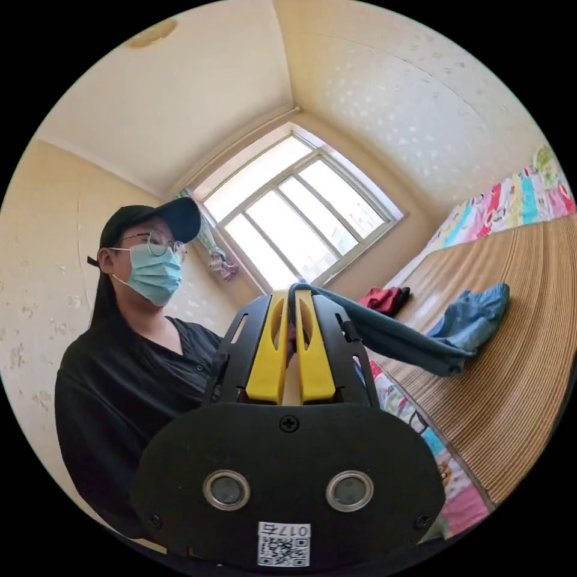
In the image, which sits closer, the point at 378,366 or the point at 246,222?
the point at 378,366

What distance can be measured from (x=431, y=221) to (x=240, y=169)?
283.1 cm

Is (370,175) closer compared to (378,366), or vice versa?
(378,366)

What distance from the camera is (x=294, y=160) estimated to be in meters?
2.054

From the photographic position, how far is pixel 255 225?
213.9cm

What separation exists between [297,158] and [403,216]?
170.9cm

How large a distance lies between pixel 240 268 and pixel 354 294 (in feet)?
4.586

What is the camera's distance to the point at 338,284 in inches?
74.20

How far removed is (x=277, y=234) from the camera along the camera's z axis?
2126mm

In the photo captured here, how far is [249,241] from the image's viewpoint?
215.5 centimetres

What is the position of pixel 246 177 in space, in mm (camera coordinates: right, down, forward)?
(-649, -1768, 2149)

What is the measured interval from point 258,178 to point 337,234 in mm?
1430

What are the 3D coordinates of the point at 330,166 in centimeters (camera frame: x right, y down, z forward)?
(60.2, -186.5, 199.7)

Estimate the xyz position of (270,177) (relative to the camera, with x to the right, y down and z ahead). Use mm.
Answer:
(-283, -1715, 2108)

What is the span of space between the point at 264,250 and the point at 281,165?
135.7cm

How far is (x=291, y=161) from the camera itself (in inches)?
81.18

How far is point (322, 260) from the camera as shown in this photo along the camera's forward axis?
2.066m

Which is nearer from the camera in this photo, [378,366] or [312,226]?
[378,366]

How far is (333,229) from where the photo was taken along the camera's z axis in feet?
6.694

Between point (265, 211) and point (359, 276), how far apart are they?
4.932 feet

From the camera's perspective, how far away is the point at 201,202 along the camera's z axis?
7.148ft
